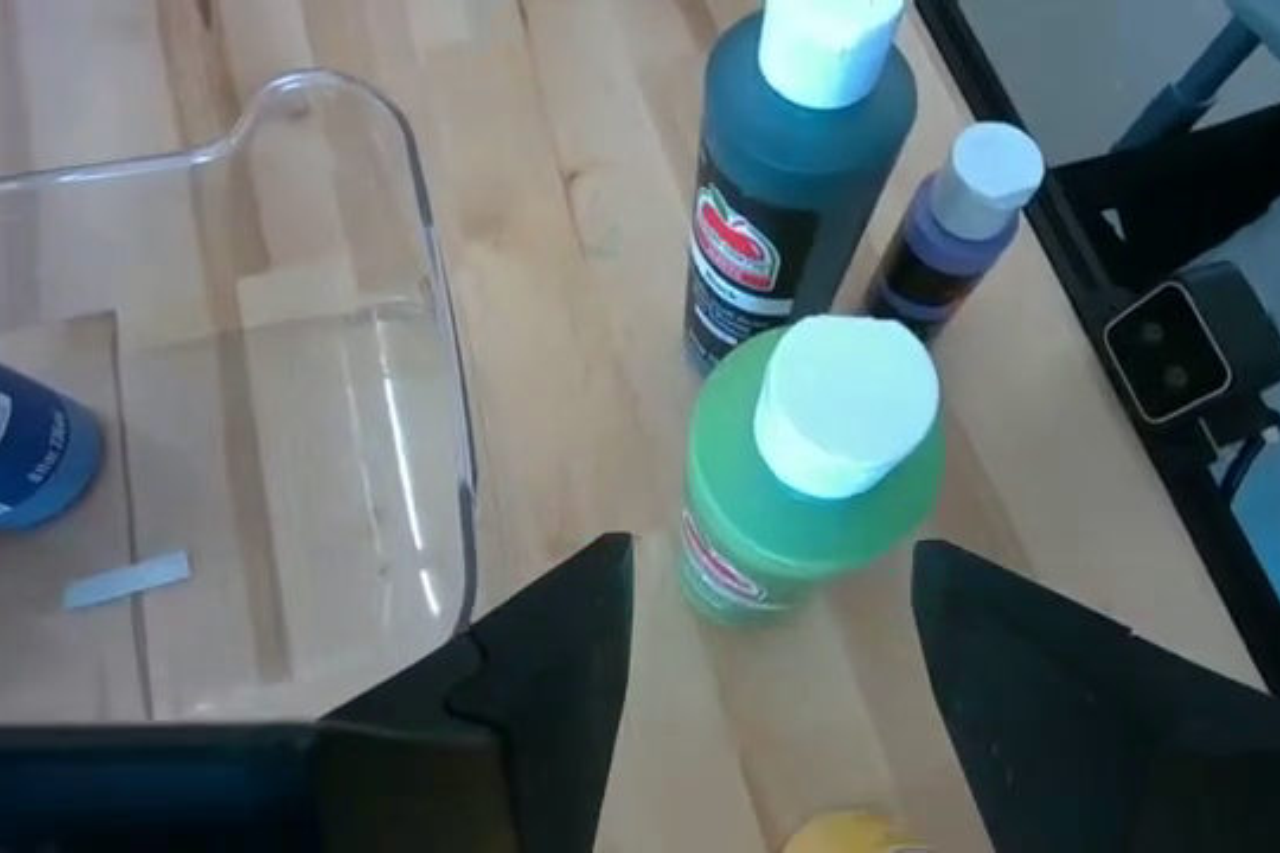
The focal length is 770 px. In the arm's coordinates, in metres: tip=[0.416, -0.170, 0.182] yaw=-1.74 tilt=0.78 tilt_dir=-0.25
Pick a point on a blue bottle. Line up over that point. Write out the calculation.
Blue bottle: at (807, 72)
Going straight down, the gripper lands at: (702, 694)
Gap right in the image ≈ 0.010 m
Gap up in the image ≈ 0.105 m
Image right, in the arm's axes = (cos(yaw), sin(yaw)) = (cos(-1.74), sin(-1.74)) = (-0.168, -0.986)
Image up, in the arm's axes = (-sin(yaw), cos(yaw)) = (0.986, -0.168)
Move = gap right × image right + gap up × image up = 0.010 × (-0.168, -0.986) + 0.105 × (0.986, -0.168) = (0.102, -0.028) m
Target = tip + move = (0.416, -0.170) + (0.102, -0.028) = (0.518, -0.198) m
Distance to move = √(0.102² + (-0.028)²) = 0.106 m
Lined up already (within 0.02 m)? 0.106 ≥ 0.02, so no
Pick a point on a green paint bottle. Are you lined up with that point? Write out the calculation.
Green paint bottle: at (818, 451)
Going straight down, the gripper lands at: (702, 694)
Gap right in the image ≈ 0.007 m
Gap up in the image ≈ 0.018 m
Image right, in the arm's axes = (cos(yaw), sin(yaw)) = (cos(-1.74), sin(-1.74)) = (-0.168, -0.986)
Image up, in the arm's axes = (-sin(yaw), cos(yaw)) = (0.986, -0.168)
Move = gap right × image right + gap up × image up = 0.007 × (-0.168, -0.986) + 0.018 × (0.986, -0.168) = (0.017, -0.010) m
Target = tip + move = (0.416, -0.170) + (0.017, -0.010) = (0.433, -0.180) m
Distance to move = √(0.017² + (-0.010)²) = 0.01972 m
Lined up (within 0.02 m)? 0.01972 < 0.02, so yes
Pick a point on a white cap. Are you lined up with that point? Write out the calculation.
White cap: at (849, 399)
Going straight down, the gripper lands at: (702, 694)
Gap right in the image ≈ 0.012 m
Gap up in the image ≈ 0.026 m
Image right, in the arm's axes = (cos(yaw), sin(yaw)) = (cos(-1.74), sin(-1.74)) = (-0.168, -0.986)
Image up, in the arm's axes = (-sin(yaw), cos(yaw)) = (0.986, -0.168)
Move = gap right × image right + gap up × image up = 0.012 × (-0.168, -0.986) + 0.026 × (0.986, -0.168) = (0.024, -0.016) m
Target = tip + move = (0.416, -0.170) + (0.024, -0.016) = (0.440, -0.186) m
Distance to move = √(0.024² + (-0.016)²) = 0.029 m
Lined up (within 0.02 m)? 0.029 ≥ 0.02, so no
